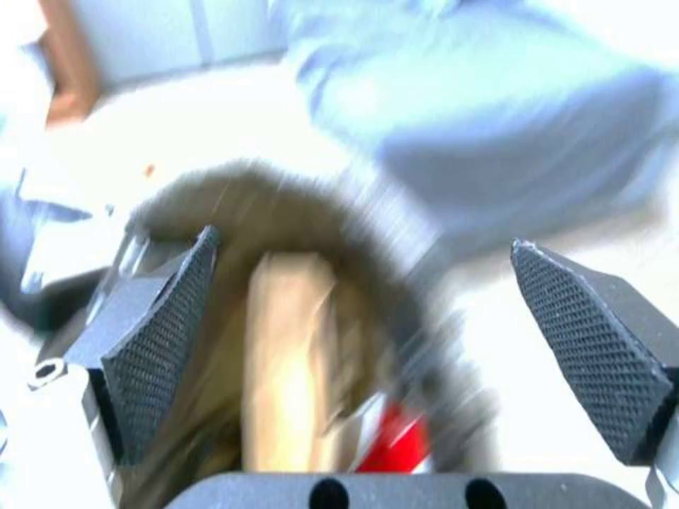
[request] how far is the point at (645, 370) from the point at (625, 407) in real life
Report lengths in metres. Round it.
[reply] roughly 0.01 metres
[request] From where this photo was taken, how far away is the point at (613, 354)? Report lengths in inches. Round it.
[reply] roughly 3 inches
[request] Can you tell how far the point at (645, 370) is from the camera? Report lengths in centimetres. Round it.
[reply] roughly 7 centimetres
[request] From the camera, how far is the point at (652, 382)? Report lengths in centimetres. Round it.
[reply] roughly 7 centimetres
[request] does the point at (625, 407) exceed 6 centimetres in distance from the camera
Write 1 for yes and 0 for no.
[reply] 1
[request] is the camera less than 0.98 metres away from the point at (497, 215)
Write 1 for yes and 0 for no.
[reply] 1
